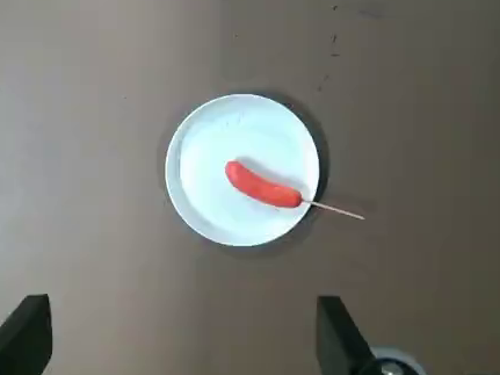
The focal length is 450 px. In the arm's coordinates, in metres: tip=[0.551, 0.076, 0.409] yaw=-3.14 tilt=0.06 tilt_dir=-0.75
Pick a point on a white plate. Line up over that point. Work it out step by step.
White plate: at (252, 129)
Where the gripper would land: (219, 162)
Error right in the picture ≈ 0.040 m
Error up in the picture ≈ 0.041 m
Picture right, in the arm's axes = (cos(yaw), sin(yaw)) = (cos(-3.14), sin(-3.14)) = (-1.000, -0.002)
Picture up, in the arm's axes = (-sin(yaw), cos(yaw)) = (0.002, -1.000)
Move = error right × picture right + error up × picture up = 0.040 × (-1.000, -0.002) + 0.041 × (0.002, -1.000) = (-0.040, -0.041) m
Goal = tip + move = (0.551, 0.076) + (-0.040, -0.041) = (0.511, 0.035) m
Length of the move = √((-0.040)² + (-0.041)²) = 0.057 m
Lined up before moving (within 0.02 m)? 0.057 ≥ 0.02, so no
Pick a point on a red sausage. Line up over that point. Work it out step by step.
Red sausage: at (262, 189)
Where the gripper would land: (219, 162)
Error right in the picture ≈ 0.051 m
Error up in the picture ≈ -0.029 m
Picture right, in the arm's axes = (cos(yaw), sin(yaw)) = (cos(-3.14), sin(-3.14)) = (-1.000, -0.002)
Picture up, in the arm's axes = (-sin(yaw), cos(yaw)) = (0.002, -1.000)
Move = error right × picture right + error up × picture up = 0.051 × (-1.000, -0.002) + (-0.029) × (0.002, -1.000) = (-0.051, 0.029) m
Goal = tip + move = (0.551, 0.076) + (-0.051, 0.029) = (0.500, 0.105) m
Length of the move = √((-0.051)² + 0.029²) = 0.059 m
Lined up before moving (within 0.02 m)? 0.059 ≥ 0.02, so no
